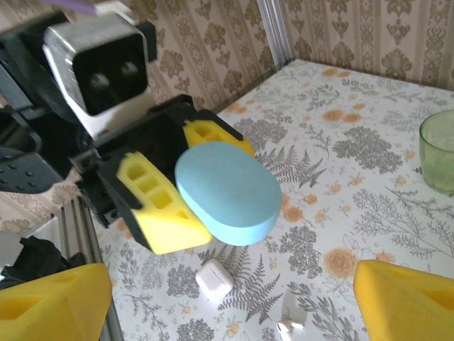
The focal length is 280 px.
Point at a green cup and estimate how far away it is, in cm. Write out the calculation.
Position in the image: (437, 128)
Edge pixels: (436, 114), (436, 190)
Apparent size = 190 - 114 = 76 px
Actual size ≈ 10.5 cm
Distance from the camera = focal length × actual size / apparent size = 280 × 10.5 / 76 = 38.7 cm
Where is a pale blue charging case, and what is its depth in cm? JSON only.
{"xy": [234, 195], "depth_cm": 12.9}
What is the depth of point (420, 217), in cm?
37.4
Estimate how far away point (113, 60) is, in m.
0.138
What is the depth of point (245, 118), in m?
0.699
